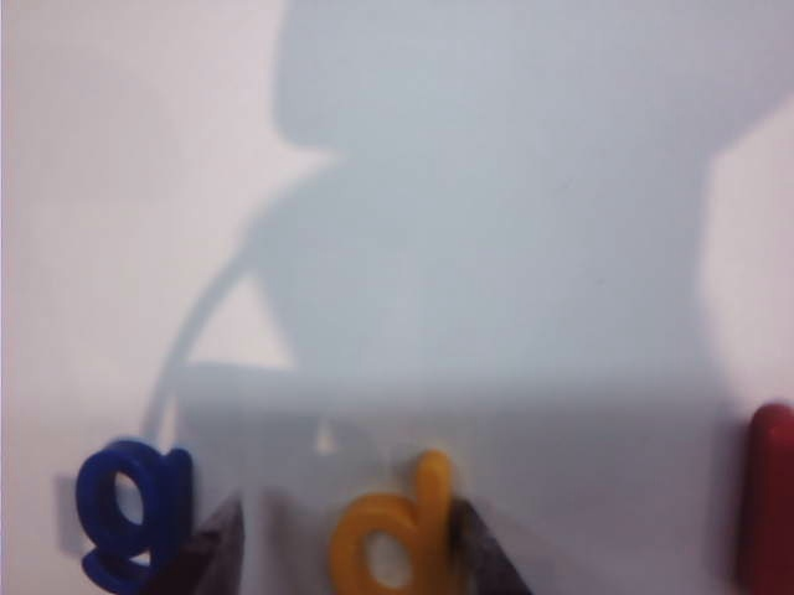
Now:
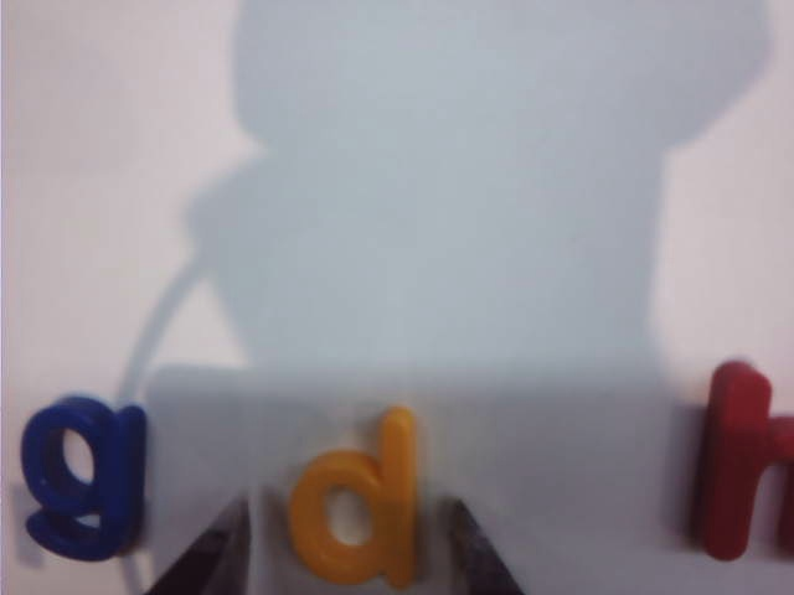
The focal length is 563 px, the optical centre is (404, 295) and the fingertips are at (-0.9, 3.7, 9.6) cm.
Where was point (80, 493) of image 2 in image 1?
[129, 533]
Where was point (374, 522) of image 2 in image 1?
[412, 565]
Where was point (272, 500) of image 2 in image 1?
[313, 538]
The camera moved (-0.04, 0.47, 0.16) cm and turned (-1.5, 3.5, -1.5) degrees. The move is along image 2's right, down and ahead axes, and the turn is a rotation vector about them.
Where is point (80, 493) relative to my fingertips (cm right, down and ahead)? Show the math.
Same point in image 1: (129, 533)
Lens distortion: small
Without the rotation = (129, 533) rotated by (1.5, -3.5, 1.5) degrees = (82, 515)
Disparity in y = 515 − 493 = 22 px
Pixels from centre = 515 − 295 = 220 px
Depth = (focal length × move down − pixels from centre × move ahead) ÷ disparity = (563 × 0.47 − 220 × 0.16) ÷ 22 = (264.61 − 35.2) ÷ 22 = 229.41 ÷ 22 = 10.4 cm
Right of the camera = (x − centre x) × depth ÷ focal length = (80 − 404) × 10.4 ÷ 563 = -6.0 cm
Down from the camera = (y − centre y) × depth ÷ focal length = (493 − 295) × 10.4 ÷ 563 = 3.7 cm
Offset = (right, down, depth) − fingertips = (-6.0, 3.7, 10.4) − (-0.9, 3.7, 9.6) = (-5.1, 0.0, 0.8) cm
Between the fingers? no
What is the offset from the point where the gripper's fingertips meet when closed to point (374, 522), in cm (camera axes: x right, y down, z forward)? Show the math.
Same point in image 1: (412, 565)
Lens distortion: small
Without the rotation = (412, 565) rotated by (1.5, -3.5, 1.5) degrees = (371, 547)
Disparity in y = 547 − 522 = 25 px
Pixels from centre = 547 − 295 = 252 px
Depth = (focal length × move down − pixels from centre × move ahead) ÷ disparity = (563 × 0.47 − 252 × 0.16) ÷ 25 = (264.61 − 40.32) ÷ 25 = 224.29 ÷ 25 = 9.0 cm
Right of the camera = (x − centre x) × depth ÷ focal length = (374 − 404) × 9.0 ÷ 563 = -0.5 cm
Down from the camera = (y − centre y) × depth ÷ focal length = (522 − 295) × 9.0 ÷ 563 = 3.6 cm
Offset = (right, down, depth) − fingertips = (-0.5, 3.6, 9.0) − (-0.9, 3.7, 9.6) = (0.4, -0.1, -0.6) cm
Between the fingers? yes
